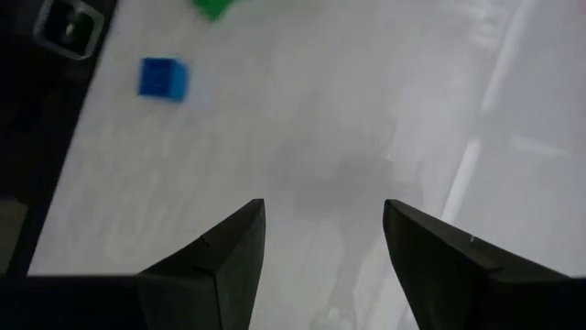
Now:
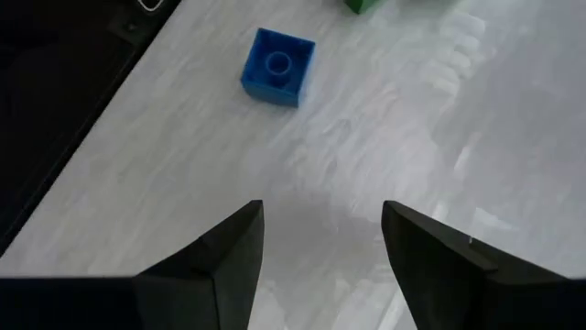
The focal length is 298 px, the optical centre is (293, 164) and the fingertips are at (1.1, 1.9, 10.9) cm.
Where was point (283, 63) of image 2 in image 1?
[160, 79]
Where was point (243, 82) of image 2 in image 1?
[142, 95]
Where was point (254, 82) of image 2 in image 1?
[148, 93]
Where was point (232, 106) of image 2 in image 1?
[144, 109]
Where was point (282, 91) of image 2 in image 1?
[165, 95]
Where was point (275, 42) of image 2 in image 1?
[154, 65]
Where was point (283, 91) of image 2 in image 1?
[165, 95]
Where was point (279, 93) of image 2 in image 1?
[164, 96]
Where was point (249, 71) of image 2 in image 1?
[142, 88]
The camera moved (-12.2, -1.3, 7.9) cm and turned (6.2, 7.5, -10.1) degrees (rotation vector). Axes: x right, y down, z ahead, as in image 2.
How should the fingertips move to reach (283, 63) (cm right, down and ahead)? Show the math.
Same point in image 1: (160, 79)
Lens distortion: small
Corrected for the turn = (160, 79) rotated by (-6.2, -7.5, 10.1) degrees = (130, 82)
Shift in x = 130 - 283 = -153 px
Pixels from centre = 130 - 293 = -163 px
Depth = (focal length · move right - pixels from centre · move ahead) / shift = (298 · (-12.2) - (-163) · 7.9) / (-153) = (-3635.6 - (-1287.7)) / (-153) = -2347.9 / (-153) = 15.3 cm
Right of the camera = (x - centre x) · depth / focal length = (283 - 293) · 15.3 / 298 = -0.5 cm
Down from the camera = (y - centre y) · depth / focal length = (63 - 164) · 15.3 / 298 = -5.2 cm
From the fingertips = (right, down, depth) - fingertips = (-0.5, -5.2, 15.3) - (1.1, 1.9, 10.9) = (-1.6, -7.1, 4.4) cm
Between the fingers? no
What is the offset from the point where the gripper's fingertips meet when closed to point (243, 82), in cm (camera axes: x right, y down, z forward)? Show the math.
Same point in image 1: (142, 95)
Lens distortion: small
Corrected for the turn = (142, 95) rotated by (-6.2, -7.5, 10.1) degrees = (107, 94)
Shift in x = 107 - 243 = -136 px
Pixels from centre = 107 - 293 = -186 px
Depth = (focal length · move right - pixels from centre · move ahead) / shift = (298 · (-12.2) - (-186) · 7.9) / (-136) = (-3635.6 - (-1469.4)) / (-136) = -2166.2 / (-136) = 15.9 cm
Right of the camera = (x - centre x) · depth / focal length = (243 - 293) · 15.9 / 298 = -2.7 cm
Down from the camera = (y - centre y) · depth / focal length = (82 - 164) · 15.9 / 298 = -4.4 cm
From the fingertips = (right, down, depth) - fingertips = (-2.7, -4.4, 15.9) - (1.1, 1.9, 10.9) = (-3.8, -6.3, 5.0) cm
Between the fingers? no
